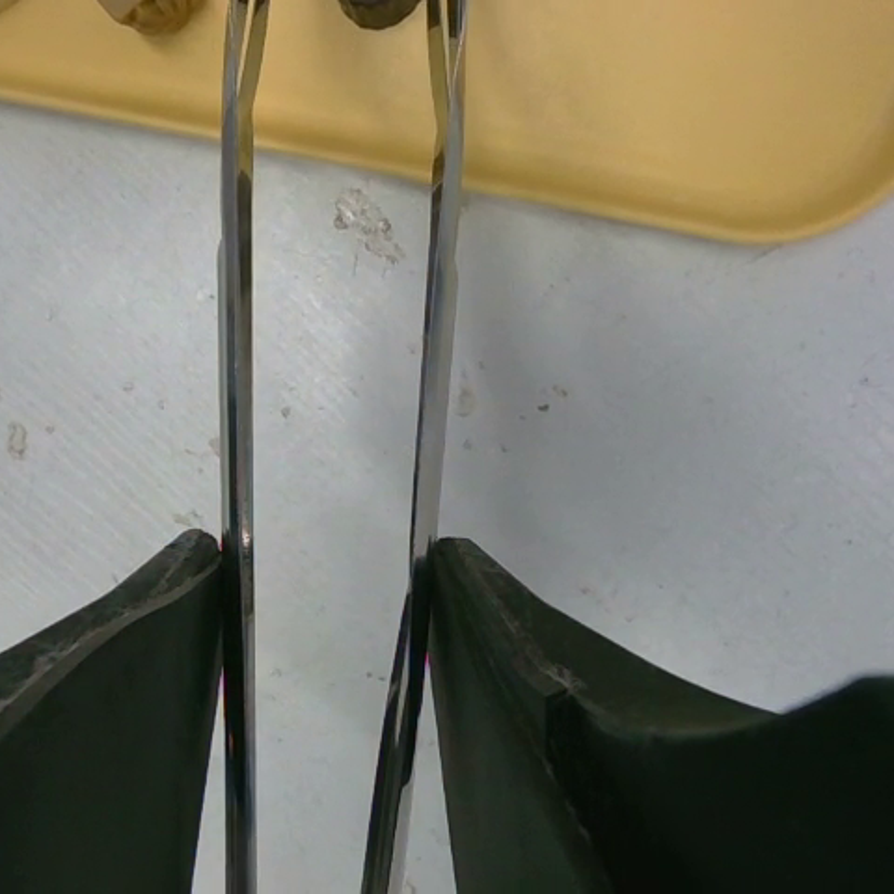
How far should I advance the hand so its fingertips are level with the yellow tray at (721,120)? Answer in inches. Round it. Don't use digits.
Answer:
four inches
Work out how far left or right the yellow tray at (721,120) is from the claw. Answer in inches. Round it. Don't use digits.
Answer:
right: four inches
